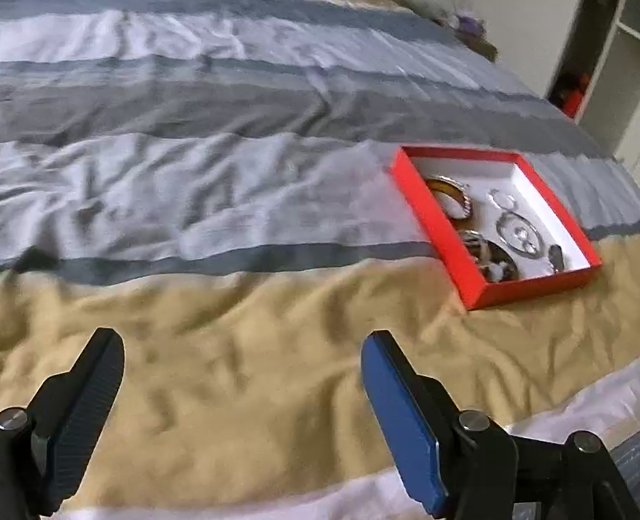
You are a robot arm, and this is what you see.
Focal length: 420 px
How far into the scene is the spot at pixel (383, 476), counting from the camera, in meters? It's 0.231 meters away.
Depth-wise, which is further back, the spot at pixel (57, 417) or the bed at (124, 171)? My answer is the bed at (124, 171).
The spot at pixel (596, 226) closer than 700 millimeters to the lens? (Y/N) Y.
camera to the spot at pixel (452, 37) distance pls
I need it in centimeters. Maybe 117.8 centimeters.
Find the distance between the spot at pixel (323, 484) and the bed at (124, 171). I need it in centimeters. Just about 33.0 centimeters.
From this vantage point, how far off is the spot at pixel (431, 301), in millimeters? Roughly 362 millimeters.
